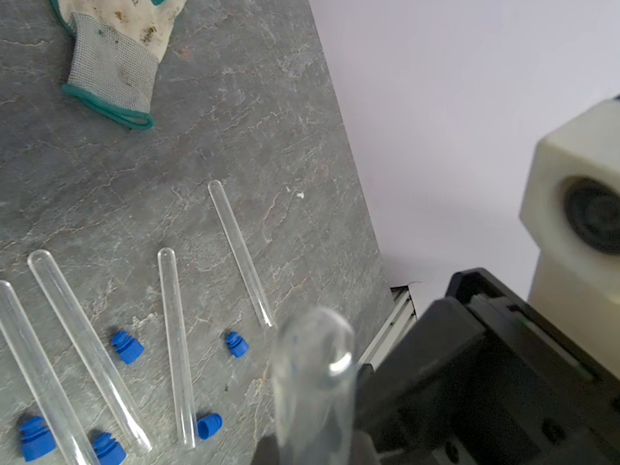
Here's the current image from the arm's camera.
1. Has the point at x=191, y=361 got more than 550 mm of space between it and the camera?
No
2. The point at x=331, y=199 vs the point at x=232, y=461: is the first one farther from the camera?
Yes
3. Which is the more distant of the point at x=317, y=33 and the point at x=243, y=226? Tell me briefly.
The point at x=317, y=33 is farther.
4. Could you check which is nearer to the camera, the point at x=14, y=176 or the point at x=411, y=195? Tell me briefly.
The point at x=14, y=176, it seems.
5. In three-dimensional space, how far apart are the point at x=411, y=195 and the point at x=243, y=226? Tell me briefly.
roughly 361 mm
